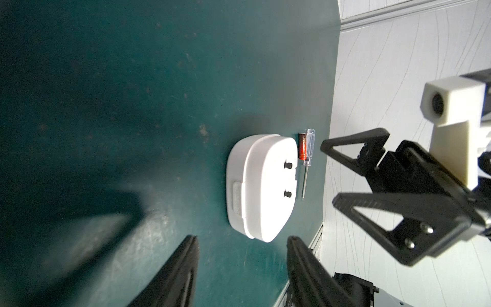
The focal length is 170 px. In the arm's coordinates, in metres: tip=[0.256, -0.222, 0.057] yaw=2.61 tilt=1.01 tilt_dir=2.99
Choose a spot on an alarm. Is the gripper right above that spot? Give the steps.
Alarm: at (262, 186)
Spot straight below the gripper: (187, 219)
Gap right in the image: about 0.047 m
Gap up in the image: about 0.016 m
Image right, in the arm's axes = (cos(yaw), sin(yaw)) = (cos(2.61), sin(2.61)) = (-0.862, 0.507)
Image up, in the arm's axes = (-sin(yaw), cos(yaw)) = (-0.507, -0.862)
Move = gap right * image right + gap up * image up = 0.047 * (-0.862, 0.507) + 0.016 * (-0.507, -0.862) = (-0.049, 0.010) m
New position = tip + move = (0.256, -0.222) + (-0.049, 0.010) = (0.207, -0.212) m
Length of the move = sqrt((-0.049)^2 + 0.010^2) = 0.050 m
Lined up (within 0.02 m)? 0.050 >= 0.02, so no
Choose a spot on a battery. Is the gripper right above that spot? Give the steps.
Battery: at (303, 147)
Spot straight below the gripper: (187, 219)
Gap right in the image: about 0.256 m
Gap up in the image: about 0.020 m
Image right, in the arm's axes = (cos(yaw), sin(yaw)) = (cos(2.61), sin(2.61)) = (-0.862, 0.507)
Image up, in the arm's axes = (-sin(yaw), cos(yaw)) = (-0.507, -0.862)
Move = gap right * image right + gap up * image up = 0.256 * (-0.862, 0.507) + 0.020 * (-0.507, -0.862) = (-0.231, 0.113) m
New position = tip + move = (0.256, -0.222) + (-0.231, 0.113) = (0.025, -0.109) m
Length of the move = sqrt((-0.231)^2 + 0.113^2) = 0.257 m
Lined up (within 0.02 m)? 0.257 >= 0.02, so no
